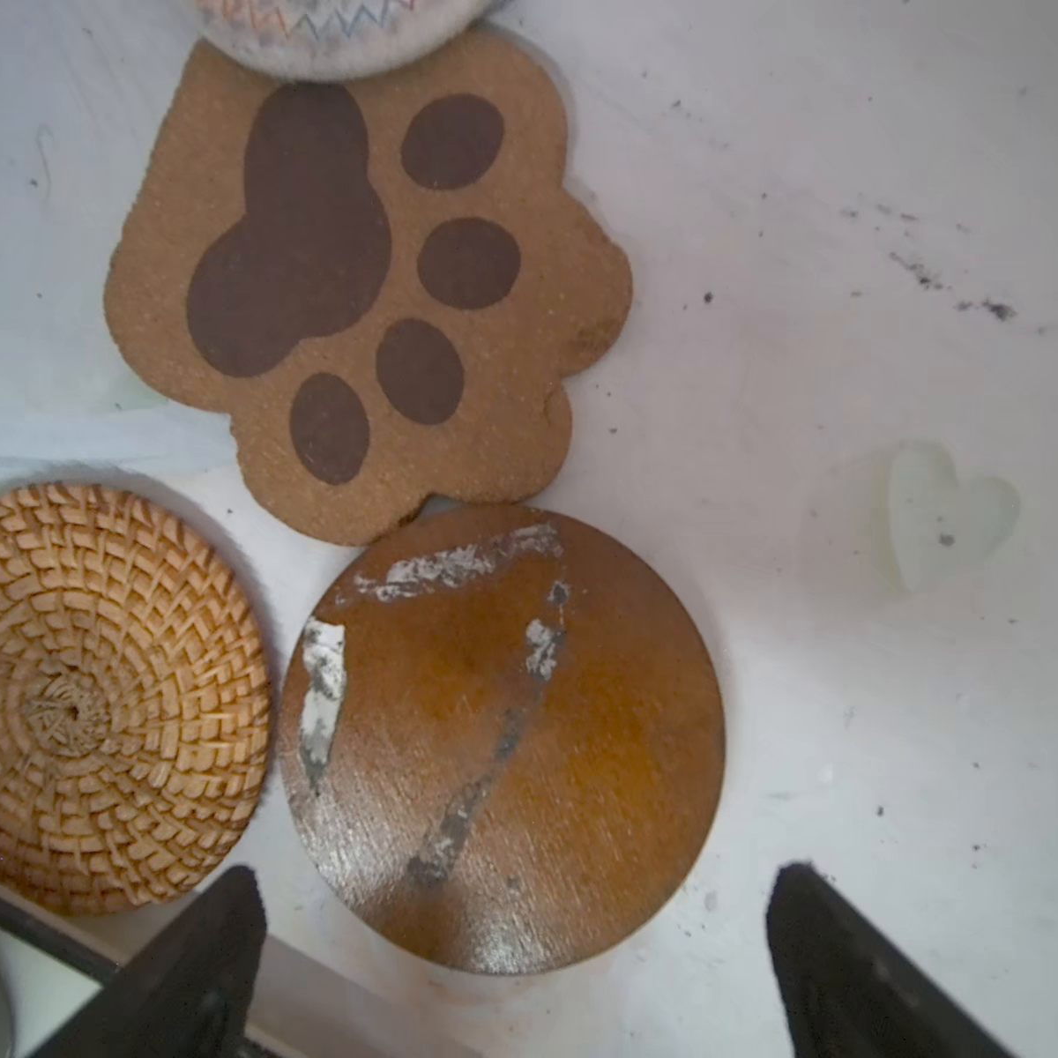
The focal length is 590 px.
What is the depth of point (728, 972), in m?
0.16
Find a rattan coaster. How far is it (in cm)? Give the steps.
Position in the image: (70, 674)
Edge pixels: (72, 486), (72, 912)
Span in the image = 912 - 486 = 426 px
Real span ≈ 10.6 cm
Depth = focal length × real span / span in the image = 590 × 10.6 / 426 = 14.7 cm
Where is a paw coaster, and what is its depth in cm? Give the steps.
Position in the image: (365, 288)
Edge pixels: (106, 302), (630, 277)
Span in the image = √((630 - 106)² + (302 - 277)²) = 525 px
Real span ≈ 12.7 cm
Depth = focal length × real span / span in the image = 590 × 12.7 / 525 = 14.3 cm
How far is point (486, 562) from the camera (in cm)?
14.1
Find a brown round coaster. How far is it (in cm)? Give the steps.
Position in the image: (506, 733)
Edge pixels: (501, 506), (501, 973)
Span in the image = 973 - 506 = 467 px
Real span ≈ 10.9 cm
Depth = focal length × real span / span in the image = 590 × 10.9 / 467 = 13.8 cm
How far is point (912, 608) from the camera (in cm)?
14.7
